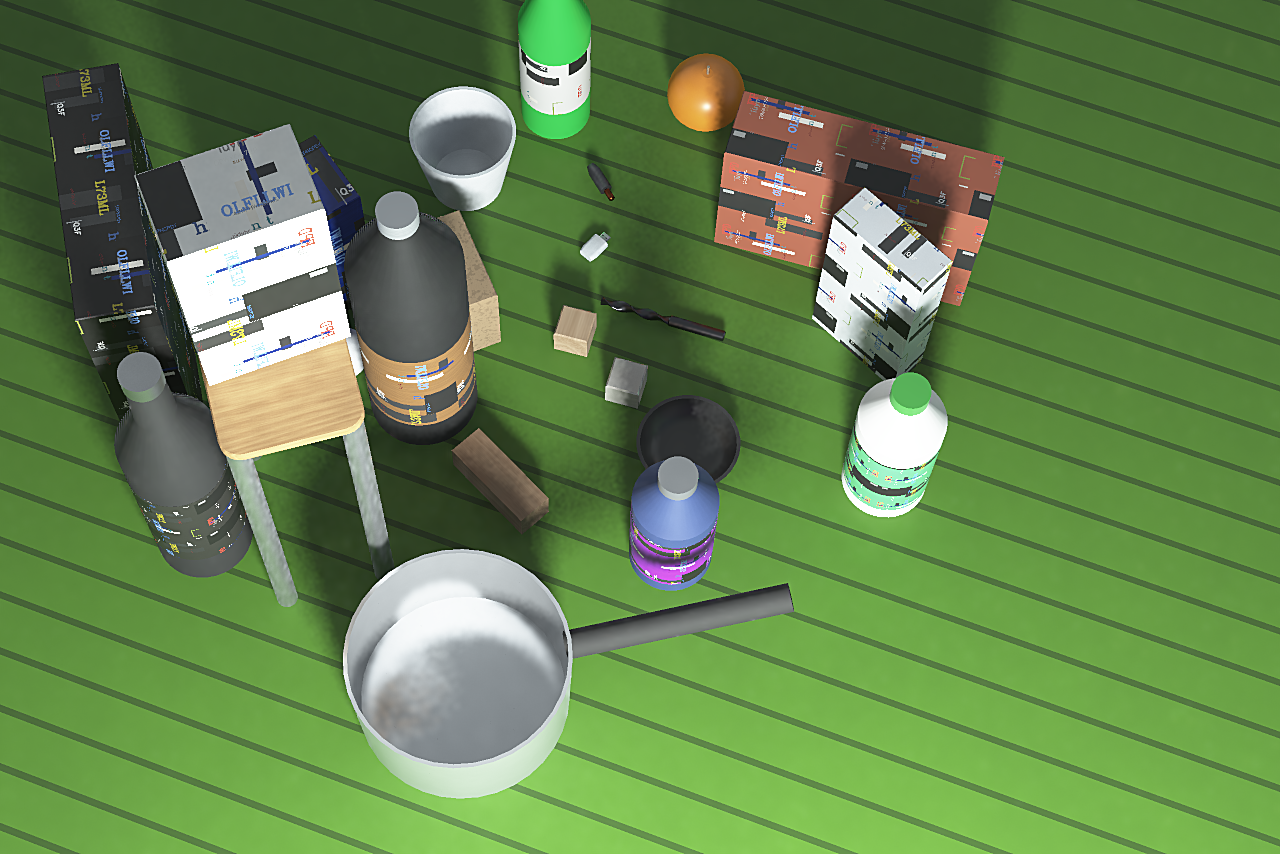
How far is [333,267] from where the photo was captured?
1.454 meters

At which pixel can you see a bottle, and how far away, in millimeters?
[179, 473], 1634 millimeters

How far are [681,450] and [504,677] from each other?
0.785ft

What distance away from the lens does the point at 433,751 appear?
175.3cm

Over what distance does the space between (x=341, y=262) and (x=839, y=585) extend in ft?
1.562

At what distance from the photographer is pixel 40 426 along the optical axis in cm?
186.0

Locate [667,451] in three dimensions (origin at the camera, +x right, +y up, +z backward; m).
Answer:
(0.022, -0.020, -1.860)

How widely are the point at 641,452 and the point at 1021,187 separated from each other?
421 mm

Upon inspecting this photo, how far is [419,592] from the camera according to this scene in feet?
5.820

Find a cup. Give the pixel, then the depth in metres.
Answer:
[463, 145], 1.967 metres

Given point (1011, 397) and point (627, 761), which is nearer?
point (627, 761)

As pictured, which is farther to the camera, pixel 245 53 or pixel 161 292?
pixel 245 53

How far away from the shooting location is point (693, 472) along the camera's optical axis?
1686 millimetres

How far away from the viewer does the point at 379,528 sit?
5.614 feet

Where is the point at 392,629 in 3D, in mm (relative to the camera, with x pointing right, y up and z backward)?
(-194, -159, -1793)

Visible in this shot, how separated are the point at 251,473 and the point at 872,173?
1.844 ft

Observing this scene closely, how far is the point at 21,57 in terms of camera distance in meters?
2.003

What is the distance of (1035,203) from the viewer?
77.48 inches

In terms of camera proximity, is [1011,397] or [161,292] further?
[1011,397]
